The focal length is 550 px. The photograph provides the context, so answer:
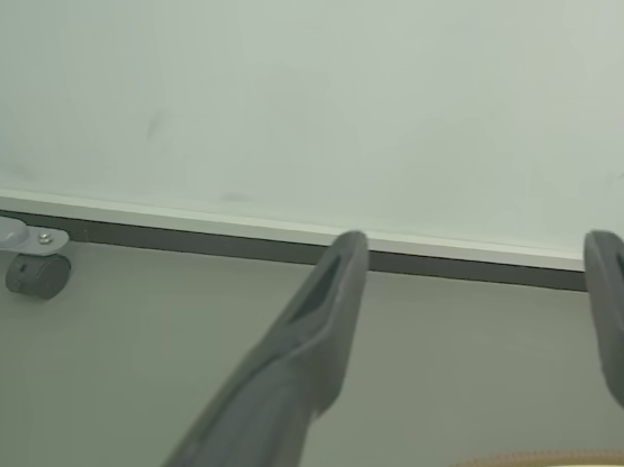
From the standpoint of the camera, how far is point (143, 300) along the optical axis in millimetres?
755

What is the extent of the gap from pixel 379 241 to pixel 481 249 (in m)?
0.141

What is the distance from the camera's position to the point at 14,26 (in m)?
0.648

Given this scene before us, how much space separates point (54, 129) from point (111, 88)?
9.7 centimetres

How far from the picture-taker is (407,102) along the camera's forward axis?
2.048ft

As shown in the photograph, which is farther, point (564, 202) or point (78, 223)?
point (78, 223)

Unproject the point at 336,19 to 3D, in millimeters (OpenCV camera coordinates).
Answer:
(25, -224, 578)

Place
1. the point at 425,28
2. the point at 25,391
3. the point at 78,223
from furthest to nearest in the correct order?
the point at 78,223 > the point at 25,391 > the point at 425,28

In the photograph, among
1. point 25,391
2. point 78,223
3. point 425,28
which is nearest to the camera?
point 425,28

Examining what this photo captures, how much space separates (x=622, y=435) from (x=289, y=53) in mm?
582

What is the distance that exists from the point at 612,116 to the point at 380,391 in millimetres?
428

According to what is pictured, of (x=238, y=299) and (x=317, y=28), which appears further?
(x=238, y=299)

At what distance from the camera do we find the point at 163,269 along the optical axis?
2.597 ft

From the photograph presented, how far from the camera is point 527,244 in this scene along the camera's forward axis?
0.731 meters

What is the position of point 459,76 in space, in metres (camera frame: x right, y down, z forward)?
(0.162, -0.176, 0.593)

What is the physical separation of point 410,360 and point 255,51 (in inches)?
15.91

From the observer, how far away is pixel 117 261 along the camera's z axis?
2.631 feet

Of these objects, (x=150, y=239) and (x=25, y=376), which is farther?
(x=150, y=239)

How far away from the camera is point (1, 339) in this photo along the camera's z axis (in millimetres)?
711

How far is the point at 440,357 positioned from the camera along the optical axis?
68.5 cm

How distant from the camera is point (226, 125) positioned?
684mm

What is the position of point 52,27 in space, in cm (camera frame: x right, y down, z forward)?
(-26.3, -21.5, 64.2)

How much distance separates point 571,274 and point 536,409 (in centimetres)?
21.8
